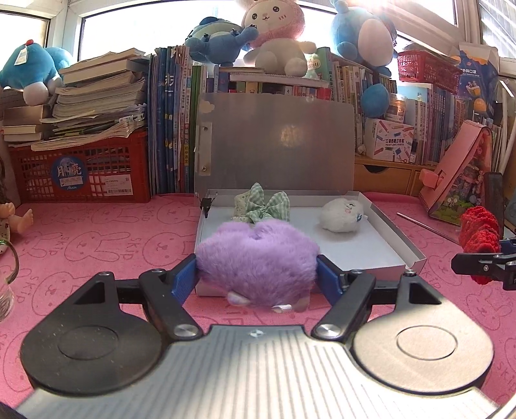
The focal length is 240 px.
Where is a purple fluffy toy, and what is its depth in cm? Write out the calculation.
Pixel: (256, 263)
Opposite edges: (195, 255), (316, 268)
Size in pixels = sqrt((316 - 195)^2 + (268 - 255)^2) = 122 px
True size: about 6.8 cm
Depth = focal length * true size / size in pixels = 240 * 6.8 / 122 = 13.4 cm
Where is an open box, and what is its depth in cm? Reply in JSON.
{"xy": [381, 258], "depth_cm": 31.3}
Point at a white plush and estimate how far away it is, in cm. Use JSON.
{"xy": [342, 214], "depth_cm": 36.1}
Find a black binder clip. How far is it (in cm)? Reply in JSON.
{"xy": [205, 204], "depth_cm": 36.6}
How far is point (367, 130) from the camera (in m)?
0.520
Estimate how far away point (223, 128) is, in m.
0.429
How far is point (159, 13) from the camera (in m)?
0.477
